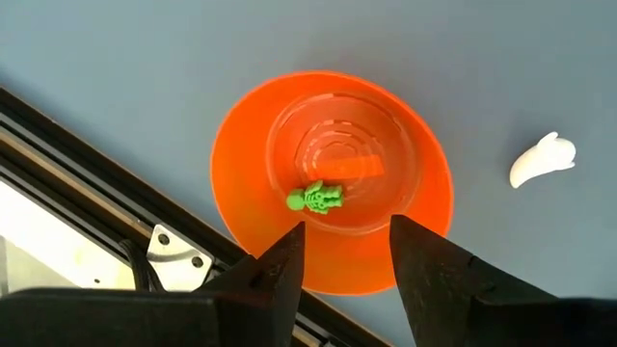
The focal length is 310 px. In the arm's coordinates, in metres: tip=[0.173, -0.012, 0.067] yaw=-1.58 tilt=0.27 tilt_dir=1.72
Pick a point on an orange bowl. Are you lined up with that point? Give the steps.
Orange bowl: at (333, 178)
Where the gripper would land: (365, 159)
Offset right in the image ≈ -0.019 m
Offset up in the image ≈ -0.015 m
Image right, in the arm's axes = (cos(yaw), sin(yaw)) = (cos(-1.58), sin(-1.58)) = (-0.009, -1.000)
Image up, in the arm's axes = (-sin(yaw), cos(yaw)) = (1.000, -0.009)
Move = offset right × image right + offset up × image up = -0.019 × (-0.009, -1.000) + (-0.015) × (1.000, -0.009) = (-0.015, 0.019) m
New position = tip + move = (0.173, -0.012) + (-0.015, 0.019) = (0.158, 0.007) m
Length of the move = √((-0.015)² + 0.019²) = 0.024 m
Lined up (within 0.02 m)? 0.024 ≥ 0.02, so no
